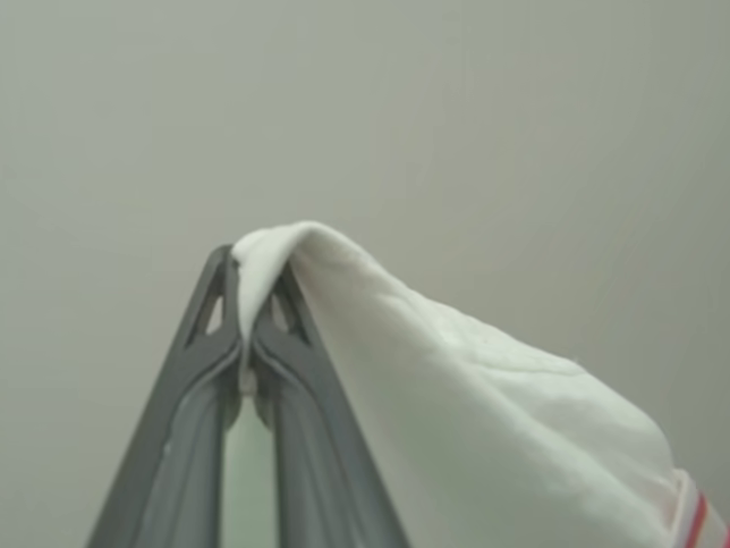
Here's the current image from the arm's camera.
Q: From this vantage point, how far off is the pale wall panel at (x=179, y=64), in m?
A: Roughly 0.342 m
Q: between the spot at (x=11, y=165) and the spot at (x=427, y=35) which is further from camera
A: The spot at (x=427, y=35)
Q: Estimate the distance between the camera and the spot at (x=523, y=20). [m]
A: Roughly 0.441 m
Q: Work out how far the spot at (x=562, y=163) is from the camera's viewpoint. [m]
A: Roughly 0.472 m
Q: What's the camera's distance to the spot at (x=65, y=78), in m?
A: Roughly 0.317 m
